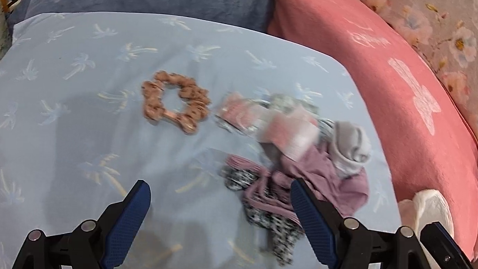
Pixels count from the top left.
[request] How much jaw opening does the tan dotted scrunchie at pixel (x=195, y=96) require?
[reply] roughly 8.0 centimetres
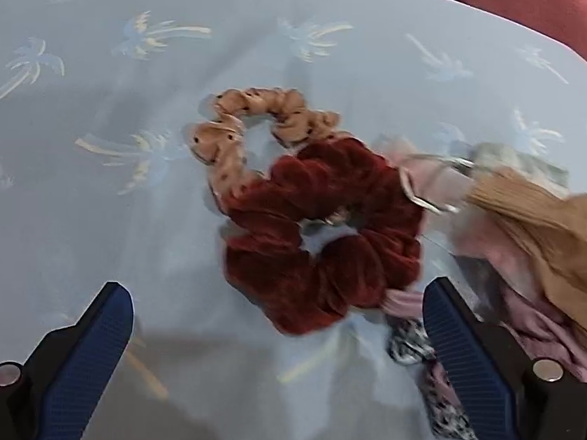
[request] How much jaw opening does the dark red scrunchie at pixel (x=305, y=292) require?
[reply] roughly 7.8 centimetres
